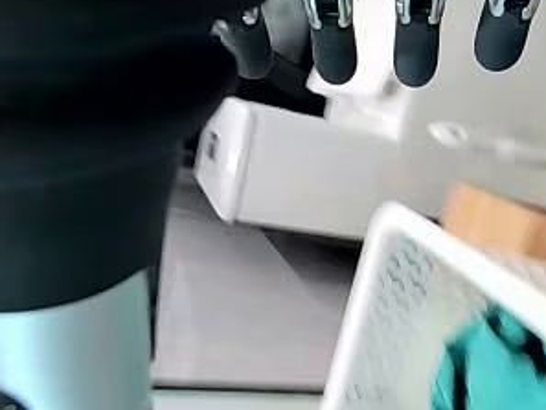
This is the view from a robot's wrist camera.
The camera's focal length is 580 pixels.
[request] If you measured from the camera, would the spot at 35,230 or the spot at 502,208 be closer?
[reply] The spot at 35,230
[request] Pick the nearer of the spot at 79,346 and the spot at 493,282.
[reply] The spot at 79,346
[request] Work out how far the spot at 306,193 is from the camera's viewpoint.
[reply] About 839 millimetres
